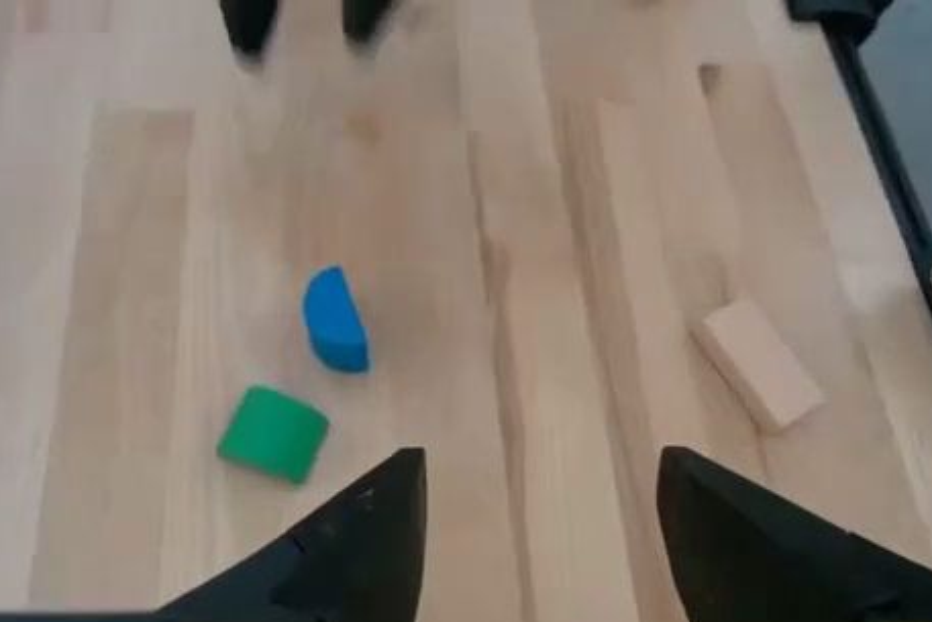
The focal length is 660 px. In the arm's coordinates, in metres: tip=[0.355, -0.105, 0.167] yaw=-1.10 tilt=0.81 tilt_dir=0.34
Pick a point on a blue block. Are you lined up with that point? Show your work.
Blue block: pixel (339, 339)
Where the gripper would land if lowered vertically: (449, 607)
Error right in the image ≈ -0.049 m
Error up in the image ≈ 0.098 m
Image right, in the arm's axes = (cos(yaw), sin(yaw)) = (cos(-1.10), sin(-1.10)) = (0.454, -0.891)
Image up, in the arm's axes = (-sin(yaw), cos(yaw)) = (0.891, 0.454)
Move = error right * image right + error up * image up = -0.049 * (0.454, -0.891) + 0.098 * (0.891, 0.454) = (0.065, 0.088) m
New position = tip + move = (0.355, -0.105) + (0.065, 0.088) = (0.420, -0.017) m
Length of the move = sqrt(0.065^2 + 0.088^2) = 0.109 m
Lined up (within 0.02 m)? 0.109 >= 0.02, so no
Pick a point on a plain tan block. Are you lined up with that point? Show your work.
Plain tan block: pixel (751, 355)
Where the gripper would land if lowered vertically: (449, 607)
Error right in the image ≈ 0.133 m
Error up in the image ≈ 0.107 m
Image right, in the arm's axes = (cos(yaw), sin(yaw)) = (cos(-1.10), sin(-1.10)) = (0.454, -0.891)
Image up, in the arm's axes = (-sin(yaw), cos(yaw)) = (0.891, 0.454)
Move = error right * image right + error up * image up = 0.133 * (0.454, -0.891) + 0.107 * (0.891, 0.454) = (0.156, -0.070) m
New position = tip + move = (0.355, -0.105) + (0.156, -0.070) = (0.511, -0.175) m
Length of the move = sqrt(0.156^2 + (-0.070)^2) = 0.171 m
Lined up (within 0.02 m)? 0.171 >= 0.02, so no
